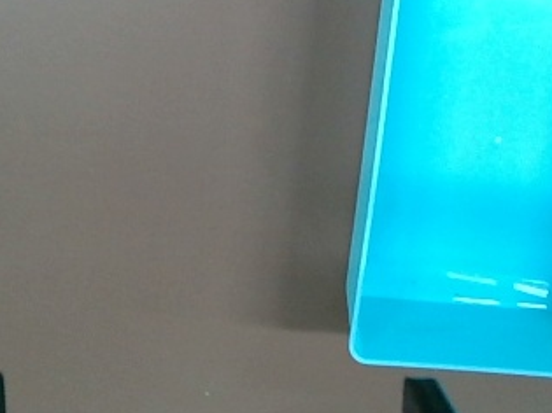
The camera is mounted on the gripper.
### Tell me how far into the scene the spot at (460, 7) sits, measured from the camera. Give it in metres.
0.544 metres

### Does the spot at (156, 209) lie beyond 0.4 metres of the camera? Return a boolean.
true

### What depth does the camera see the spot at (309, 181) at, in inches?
23.0 inches

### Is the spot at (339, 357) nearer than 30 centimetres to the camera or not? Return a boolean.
false

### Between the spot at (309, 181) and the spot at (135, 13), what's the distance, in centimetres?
20.1 centimetres

